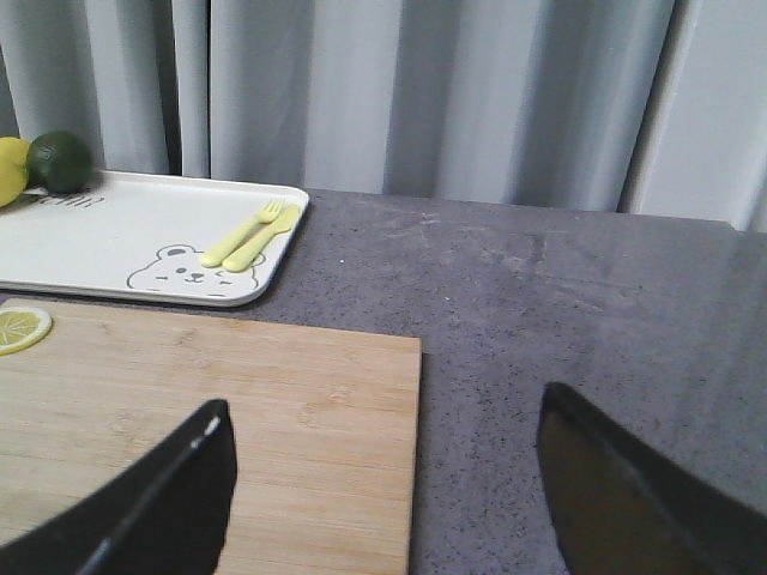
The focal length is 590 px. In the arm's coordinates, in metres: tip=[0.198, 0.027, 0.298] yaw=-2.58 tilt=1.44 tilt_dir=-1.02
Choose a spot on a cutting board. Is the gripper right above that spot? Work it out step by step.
Cutting board: at (324, 400)
Spot straight below the gripper: below the picture
Gap right in the picture ≈ -0.037 m
Gap up in the picture ≈ 0.212 m
Picture right, in the arm's axes = (cos(yaw), sin(yaw)) = (cos(-2.58), sin(-2.58)) = (-0.846, -0.533)
Picture up, in the arm's axes = (-sin(yaw), cos(yaw)) = (0.533, -0.846)
Move = gap right × picture right + gap up × picture up = -0.037 × (-0.846, -0.533) + 0.212 × (0.533, -0.846) = (0.144, -0.160) m
Target = tip + move = (0.198, 0.027) + (0.144, -0.160) = (0.342, -0.133) m
Distance to move = √(0.144² + (-0.160)²) = 0.215 m
Lined up (within 0.02 m)? 0.215 ≥ 0.02, so no
